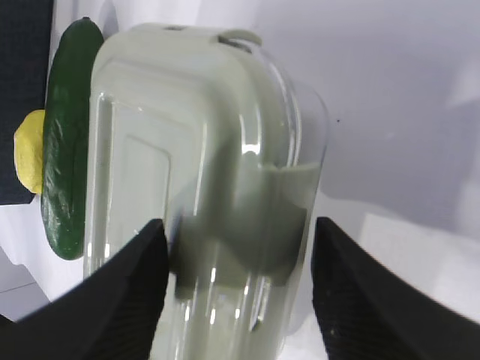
Suppose the picture is rotated 360 degrees. Which side of the gripper would the yellow lemon then be on, right or left?
=> Left.
If you kept only the pixel columns with index above width / 2, would the yellow lemon still be visible?
=> No.
Taking leftward in the camera view as positive, is the sideways position of the cucumber minus that of the gripper positive or negative?
=> Positive.
Would you be wrong to say the cucumber is in neither the centre nor the right of the picture?
=> No.
